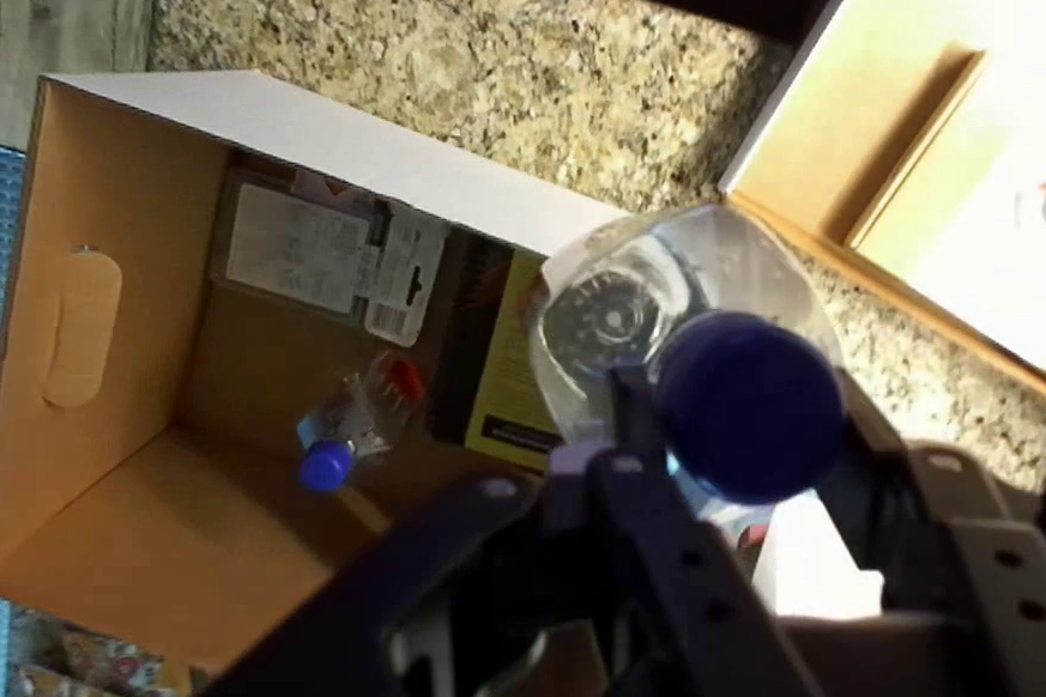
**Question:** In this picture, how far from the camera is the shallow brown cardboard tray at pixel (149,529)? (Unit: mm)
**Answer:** 623 millimeters

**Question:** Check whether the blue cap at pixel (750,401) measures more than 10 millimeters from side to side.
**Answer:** yep

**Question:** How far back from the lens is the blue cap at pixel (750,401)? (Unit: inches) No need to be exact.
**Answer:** 6 inches

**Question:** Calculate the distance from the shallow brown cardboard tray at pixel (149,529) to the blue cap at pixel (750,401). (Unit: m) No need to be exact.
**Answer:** 0.59 meters

